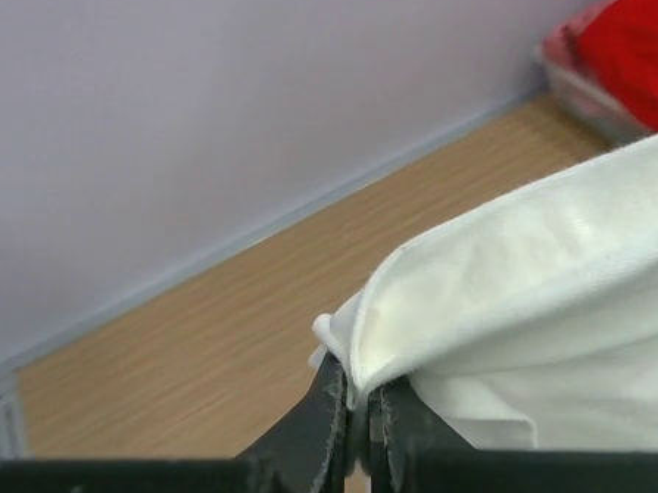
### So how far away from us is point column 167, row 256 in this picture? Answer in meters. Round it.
~0.87 m

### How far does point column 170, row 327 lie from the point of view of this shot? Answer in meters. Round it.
~0.82 m

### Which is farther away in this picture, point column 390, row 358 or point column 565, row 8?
point column 565, row 8

